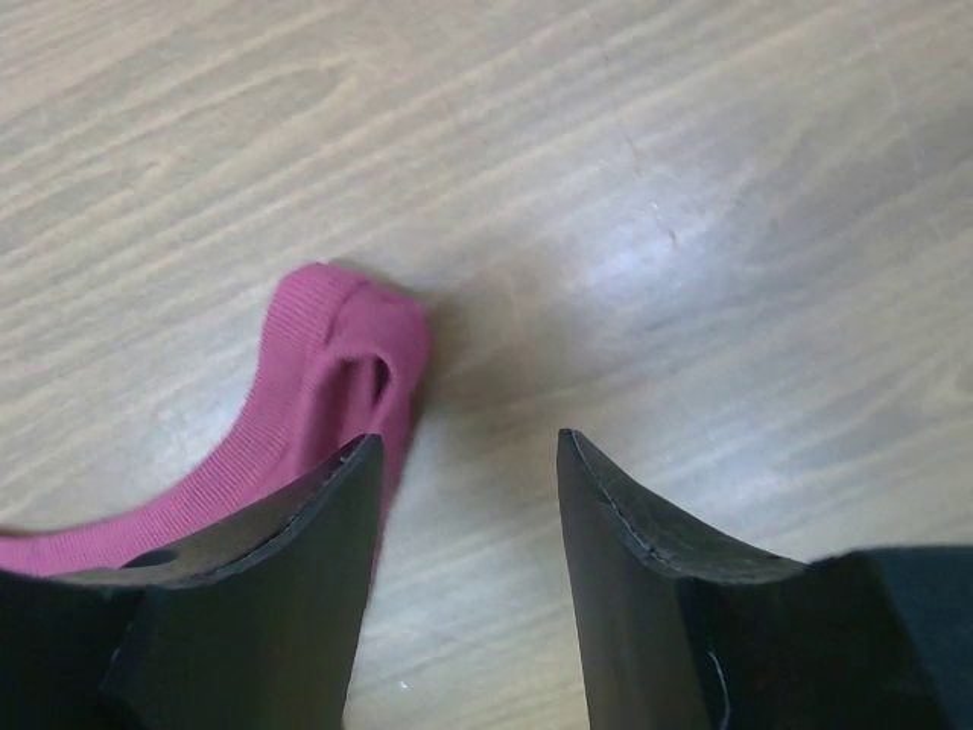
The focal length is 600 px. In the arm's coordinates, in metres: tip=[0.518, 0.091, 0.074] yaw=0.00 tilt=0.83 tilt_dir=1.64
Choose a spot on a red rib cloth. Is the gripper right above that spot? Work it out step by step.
Red rib cloth: at (342, 342)
Going straight down, the gripper lands at: (482, 425)
Gap right in the picture ≈ -0.039 m
Gap up in the picture ≈ 0.026 m
Picture right, in the arm's axes = (cos(yaw), sin(yaw)) = (cos(0.00), sin(0.00)) = (1.000, 0.000)
Picture up, in the arm's axes = (-sin(yaw), cos(yaw)) = (0.000, 1.000)
Move = gap right × picture right + gap up × picture up = -0.039 × (1.000, 0.000) + 0.026 × (0.000, 1.000) = (-0.039, 0.026) m
New position = tip + move = (0.518, 0.091) + (-0.039, 0.026) = (0.479, 0.117) m
Distance to move = √((-0.039)² + 0.026²) = 0.047 m
Lined up (within 0.02 m)? 0.047 ≥ 0.02, so no
